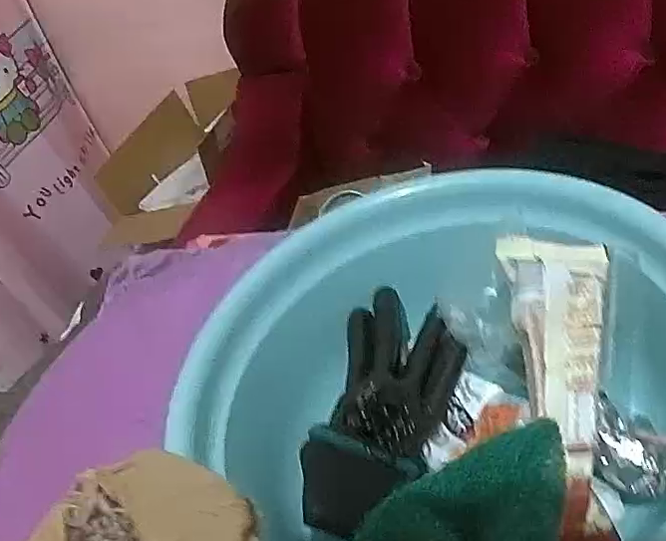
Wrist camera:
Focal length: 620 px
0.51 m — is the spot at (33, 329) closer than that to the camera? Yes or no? no
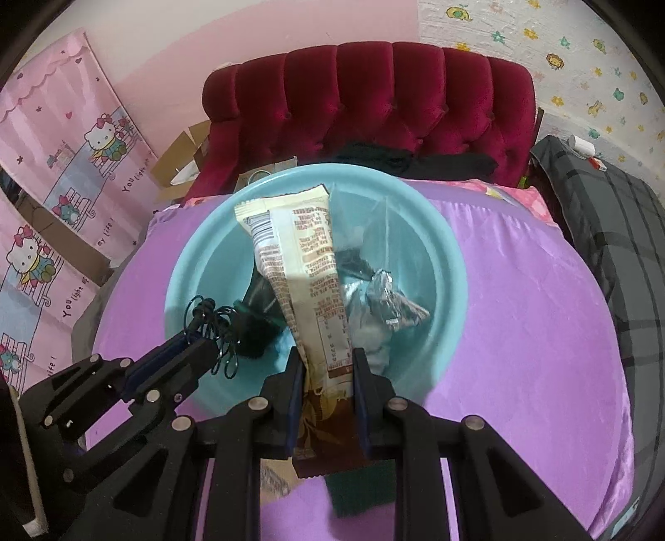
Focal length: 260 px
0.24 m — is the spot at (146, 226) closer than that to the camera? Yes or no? no
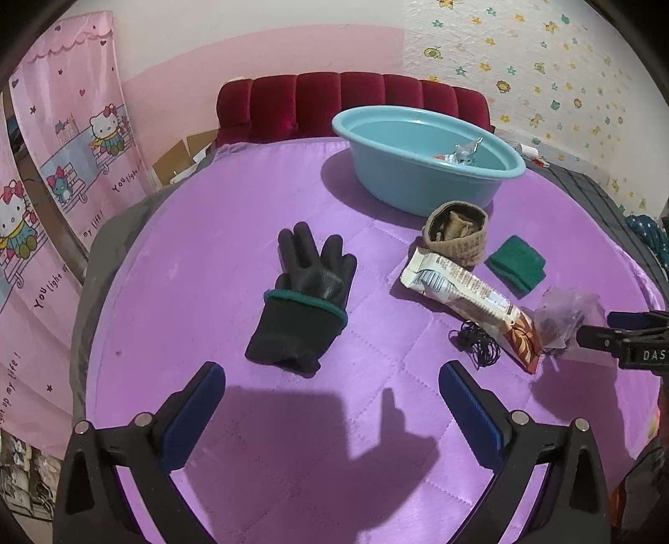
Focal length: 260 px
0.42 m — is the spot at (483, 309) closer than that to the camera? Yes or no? yes
